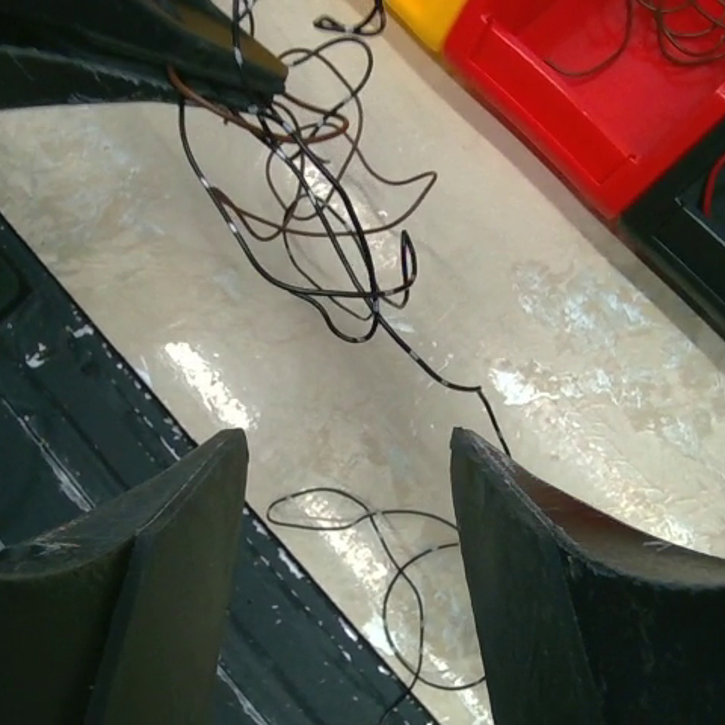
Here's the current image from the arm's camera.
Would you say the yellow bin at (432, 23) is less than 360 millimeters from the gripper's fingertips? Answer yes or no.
Yes.
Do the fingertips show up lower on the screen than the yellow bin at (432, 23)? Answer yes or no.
Yes.
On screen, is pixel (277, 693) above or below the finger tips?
Below.
